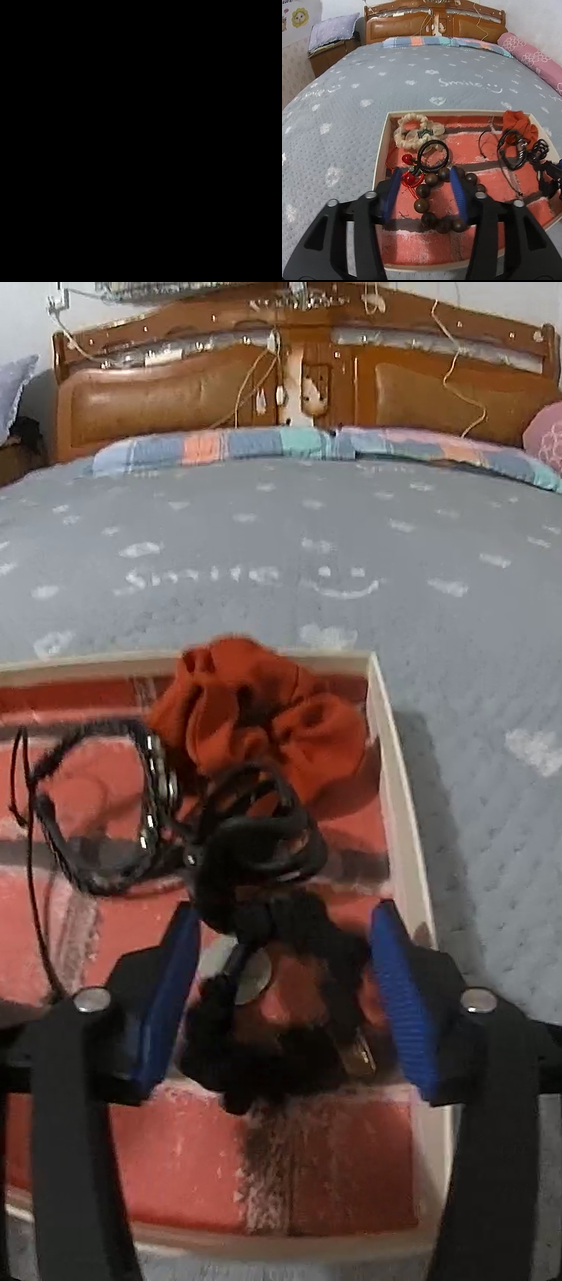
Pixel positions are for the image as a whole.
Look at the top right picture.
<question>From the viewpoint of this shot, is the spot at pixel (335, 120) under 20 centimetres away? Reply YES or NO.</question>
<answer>NO</answer>
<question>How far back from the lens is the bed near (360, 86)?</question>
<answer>It's 39.8 centimetres away.</answer>
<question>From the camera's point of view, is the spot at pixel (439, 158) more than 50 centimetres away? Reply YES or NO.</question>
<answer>NO</answer>
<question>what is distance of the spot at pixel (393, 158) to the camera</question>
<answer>I'd estimate 20.7 centimetres.</answer>
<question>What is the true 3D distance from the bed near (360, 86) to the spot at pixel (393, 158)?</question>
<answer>~33.0 centimetres</answer>
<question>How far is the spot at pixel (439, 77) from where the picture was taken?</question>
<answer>About 43.0 centimetres.</answer>
